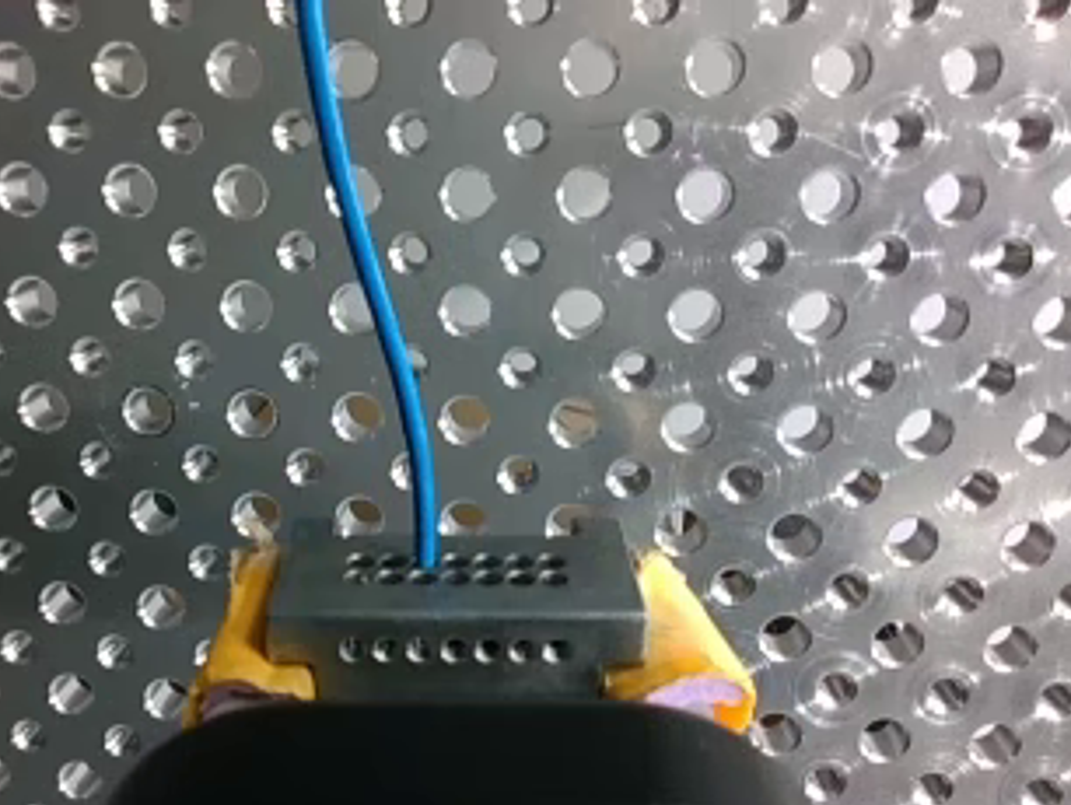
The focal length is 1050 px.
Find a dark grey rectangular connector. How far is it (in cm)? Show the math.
Position in the image: (509, 624)
Edges: (271, 610), (642, 610)
Apparent span = 642 - 271 = 371 px
True span: about 4.4 cm
Distance = focal length * true span / apparent span = 1050 * 4.4 / 371 = 12.5 cm
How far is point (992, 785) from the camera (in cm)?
20.2
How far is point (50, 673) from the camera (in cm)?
21.6
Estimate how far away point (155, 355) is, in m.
0.195
